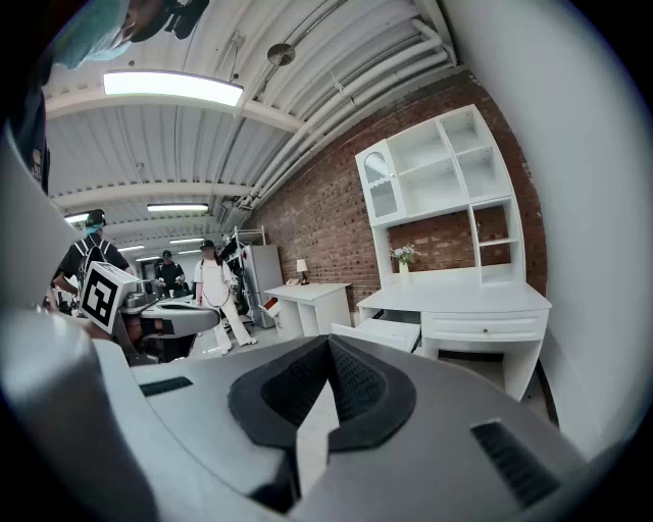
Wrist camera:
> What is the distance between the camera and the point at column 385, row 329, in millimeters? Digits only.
873
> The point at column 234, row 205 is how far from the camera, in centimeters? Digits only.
326.4
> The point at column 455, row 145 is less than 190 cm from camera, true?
Yes.
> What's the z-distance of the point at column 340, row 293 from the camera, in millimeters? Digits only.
1686
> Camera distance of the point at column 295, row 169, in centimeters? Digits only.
225.2
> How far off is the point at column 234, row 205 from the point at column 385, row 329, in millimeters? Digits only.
3939
